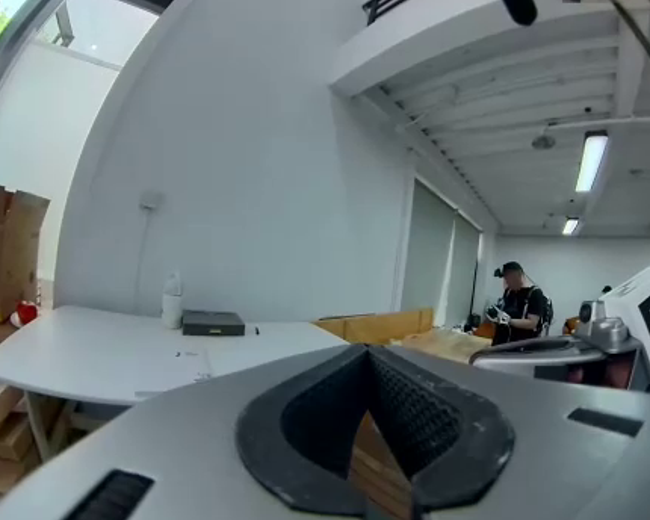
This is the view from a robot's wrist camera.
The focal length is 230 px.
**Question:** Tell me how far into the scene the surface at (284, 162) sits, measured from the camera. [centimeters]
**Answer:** 128.3 centimeters or so.

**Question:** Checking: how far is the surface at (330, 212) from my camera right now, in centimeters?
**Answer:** Estimated at 152.9 centimeters.

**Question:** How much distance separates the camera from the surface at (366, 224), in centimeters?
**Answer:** Roughly 177.1 centimeters from the viewpoint.

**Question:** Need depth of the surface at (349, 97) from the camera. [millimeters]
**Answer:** 1529 millimeters from the camera.

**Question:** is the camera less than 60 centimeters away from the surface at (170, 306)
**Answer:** no

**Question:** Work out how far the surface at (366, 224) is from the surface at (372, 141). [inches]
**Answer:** Just about 28.5 inches.

